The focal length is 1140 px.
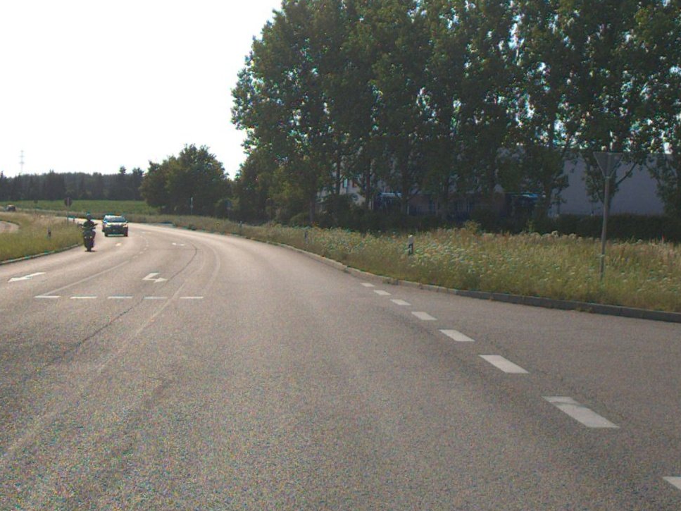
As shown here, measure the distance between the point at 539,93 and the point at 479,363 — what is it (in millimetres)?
61954

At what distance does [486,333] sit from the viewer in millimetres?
15706

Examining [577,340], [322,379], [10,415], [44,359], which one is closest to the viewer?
[10,415]

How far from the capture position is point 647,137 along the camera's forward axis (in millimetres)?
66410

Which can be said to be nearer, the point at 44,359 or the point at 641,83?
the point at 44,359

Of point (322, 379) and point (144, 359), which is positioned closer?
point (322, 379)

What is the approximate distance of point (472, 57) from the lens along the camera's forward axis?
260 feet

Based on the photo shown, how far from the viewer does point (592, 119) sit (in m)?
68.6

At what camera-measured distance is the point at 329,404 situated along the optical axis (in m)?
9.66

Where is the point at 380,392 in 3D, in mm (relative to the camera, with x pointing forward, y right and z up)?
(10357, 357, -1172)

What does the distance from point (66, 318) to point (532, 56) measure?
60144mm

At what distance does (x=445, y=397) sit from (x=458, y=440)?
1.96m

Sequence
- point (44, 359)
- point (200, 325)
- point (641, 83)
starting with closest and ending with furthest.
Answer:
point (44, 359) < point (200, 325) < point (641, 83)

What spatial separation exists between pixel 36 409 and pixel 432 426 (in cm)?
319

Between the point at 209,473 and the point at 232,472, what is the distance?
0.14m

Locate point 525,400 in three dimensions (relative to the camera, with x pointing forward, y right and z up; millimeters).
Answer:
(10029, 1609, -1197)

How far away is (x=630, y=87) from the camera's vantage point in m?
70.5

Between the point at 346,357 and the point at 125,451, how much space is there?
5456 millimetres

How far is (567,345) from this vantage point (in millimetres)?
14469

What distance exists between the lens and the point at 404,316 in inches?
721

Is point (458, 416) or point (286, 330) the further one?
point (286, 330)

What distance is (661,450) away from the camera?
7.99 metres

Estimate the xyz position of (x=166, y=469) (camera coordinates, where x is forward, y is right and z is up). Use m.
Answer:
(7.01, -1.07, -1.26)
